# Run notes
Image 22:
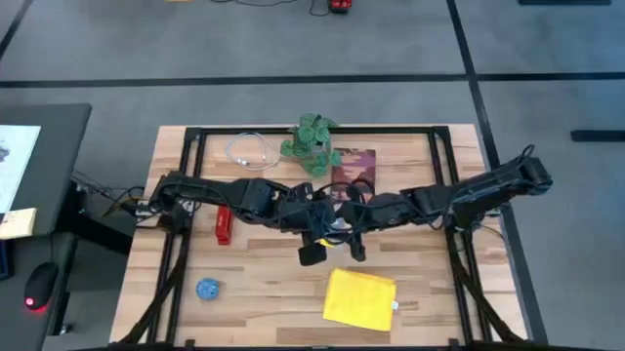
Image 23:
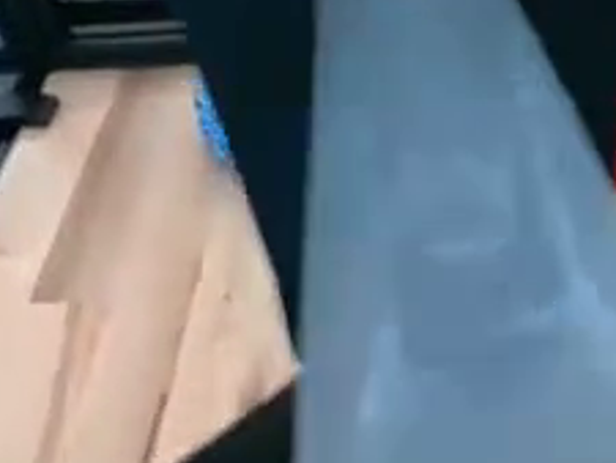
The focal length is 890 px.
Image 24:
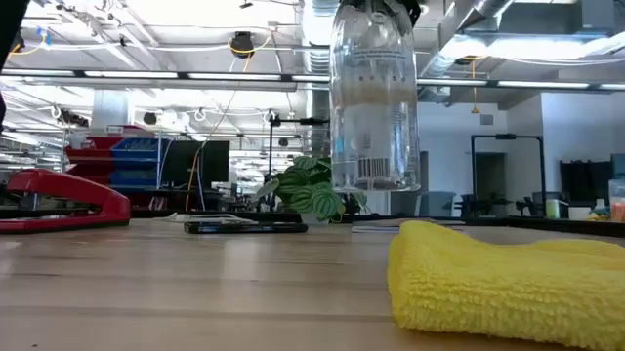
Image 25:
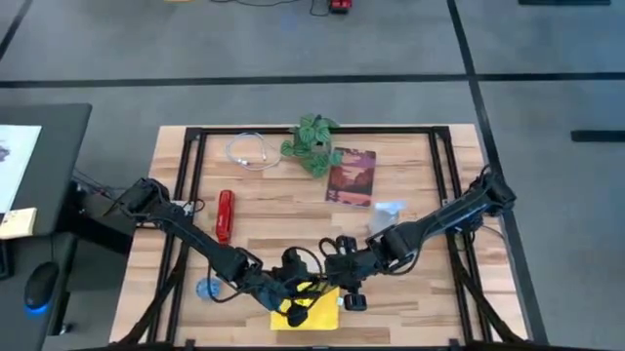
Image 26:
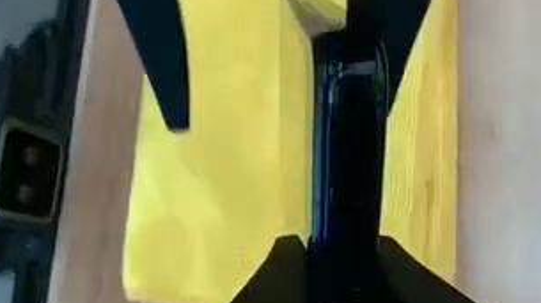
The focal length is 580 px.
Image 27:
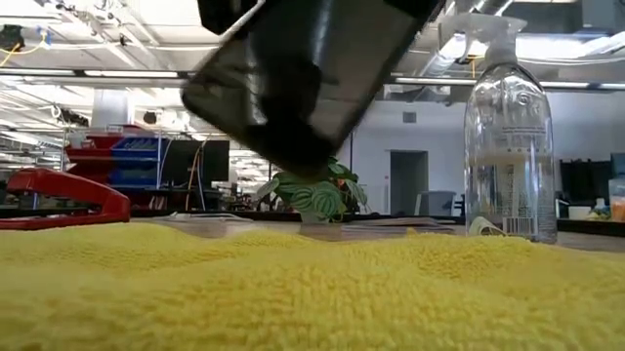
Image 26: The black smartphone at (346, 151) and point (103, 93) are 10 in apart.
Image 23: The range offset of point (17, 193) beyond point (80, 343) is 4 in.
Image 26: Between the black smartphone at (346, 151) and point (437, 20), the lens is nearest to the black smartphone at (346, 151).
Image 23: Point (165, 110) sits 23 in from the camera.
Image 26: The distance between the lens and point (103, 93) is 12 in.
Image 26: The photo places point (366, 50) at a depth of 3 in.
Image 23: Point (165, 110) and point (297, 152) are 21 in apart.
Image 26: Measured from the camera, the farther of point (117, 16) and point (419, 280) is point (117, 16).
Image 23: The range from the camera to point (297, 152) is 3 in.
